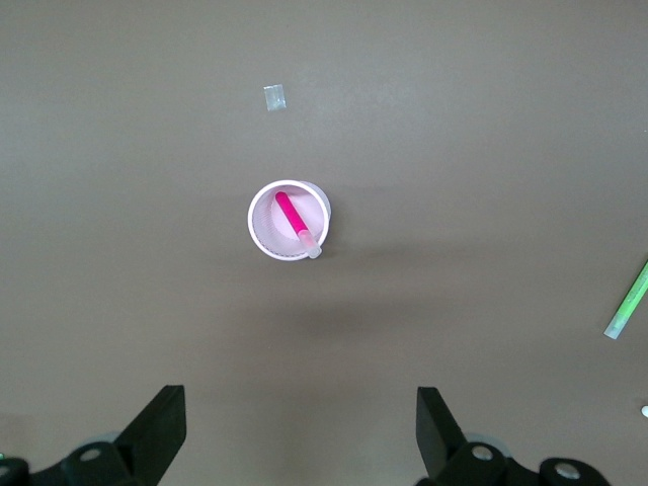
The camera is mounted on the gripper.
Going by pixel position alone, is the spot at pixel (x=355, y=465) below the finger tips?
yes
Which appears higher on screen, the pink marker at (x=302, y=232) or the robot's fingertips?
the pink marker at (x=302, y=232)
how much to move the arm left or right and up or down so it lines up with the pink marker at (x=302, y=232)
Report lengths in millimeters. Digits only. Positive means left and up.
+19, +54
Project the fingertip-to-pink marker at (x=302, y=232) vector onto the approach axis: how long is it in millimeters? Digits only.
288
